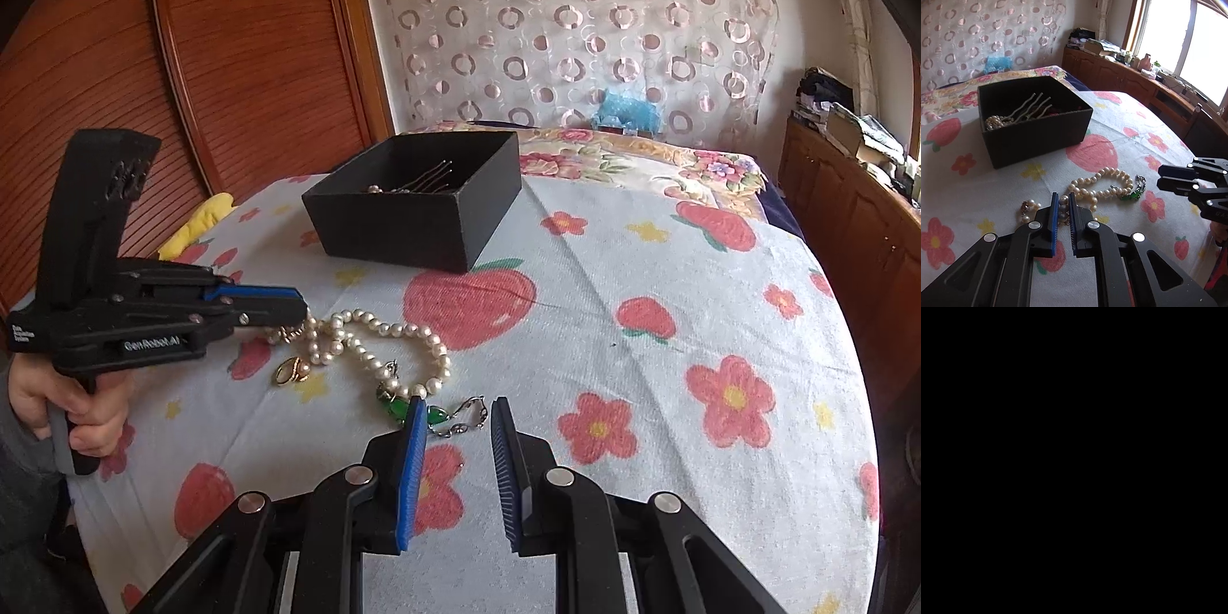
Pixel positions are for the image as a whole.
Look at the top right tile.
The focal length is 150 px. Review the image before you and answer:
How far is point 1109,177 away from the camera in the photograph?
17.9 centimetres

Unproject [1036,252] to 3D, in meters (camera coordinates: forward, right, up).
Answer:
(0.061, -0.019, -0.052)

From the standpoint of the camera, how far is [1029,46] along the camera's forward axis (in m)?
1.513

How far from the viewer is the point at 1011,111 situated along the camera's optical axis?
226 mm

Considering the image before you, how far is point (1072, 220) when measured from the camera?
0.082m

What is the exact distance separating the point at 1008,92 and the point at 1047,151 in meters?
0.125

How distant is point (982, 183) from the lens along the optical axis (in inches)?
5.30

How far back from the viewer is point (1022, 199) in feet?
0.445

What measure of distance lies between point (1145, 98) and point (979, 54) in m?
1.977

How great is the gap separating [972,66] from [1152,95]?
6.801 feet

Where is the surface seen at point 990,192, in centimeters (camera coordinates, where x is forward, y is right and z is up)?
(13.1, -8.8, -4.0)

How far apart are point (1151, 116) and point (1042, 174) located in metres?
0.336

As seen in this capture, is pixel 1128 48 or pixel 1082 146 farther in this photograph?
pixel 1128 48

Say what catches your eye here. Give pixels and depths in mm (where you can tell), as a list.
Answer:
- pearl necklace (1102, 186)
- strawberry-print cloth (946, 189): 114 mm

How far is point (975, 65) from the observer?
1.274 metres

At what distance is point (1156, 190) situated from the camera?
181 millimetres

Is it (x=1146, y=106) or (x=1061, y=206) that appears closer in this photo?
(x=1061, y=206)

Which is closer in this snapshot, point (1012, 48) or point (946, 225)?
point (946, 225)
